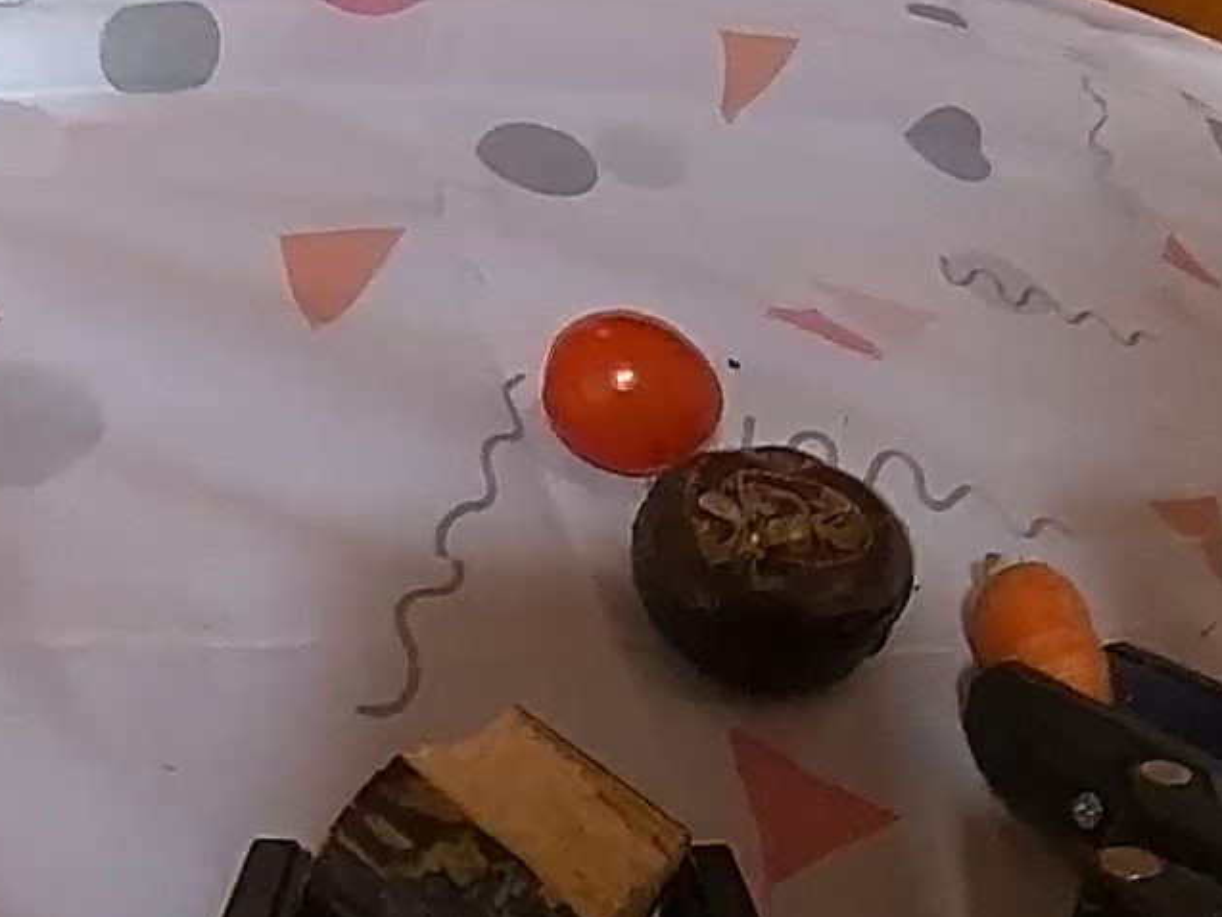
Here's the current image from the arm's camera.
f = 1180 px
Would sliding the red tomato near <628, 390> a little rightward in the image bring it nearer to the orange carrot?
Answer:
yes
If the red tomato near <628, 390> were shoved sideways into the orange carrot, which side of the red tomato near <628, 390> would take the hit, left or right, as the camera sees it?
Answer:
right
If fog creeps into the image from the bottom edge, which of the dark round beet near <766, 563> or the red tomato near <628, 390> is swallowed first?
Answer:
the dark round beet
